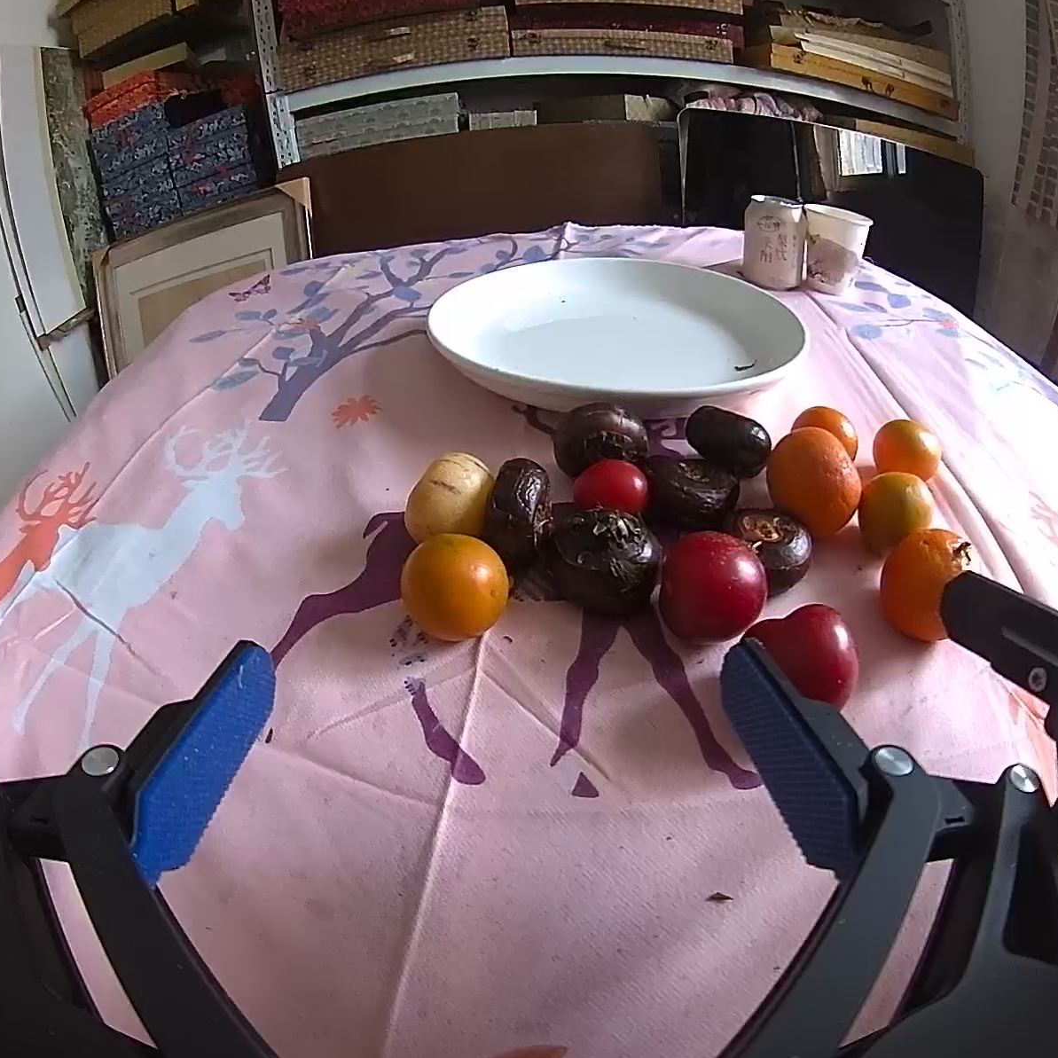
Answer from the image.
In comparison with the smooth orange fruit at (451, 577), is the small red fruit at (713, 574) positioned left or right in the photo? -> right
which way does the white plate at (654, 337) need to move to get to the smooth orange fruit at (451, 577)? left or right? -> left
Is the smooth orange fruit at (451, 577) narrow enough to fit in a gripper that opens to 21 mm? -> no
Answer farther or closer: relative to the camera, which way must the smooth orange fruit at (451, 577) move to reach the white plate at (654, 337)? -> farther
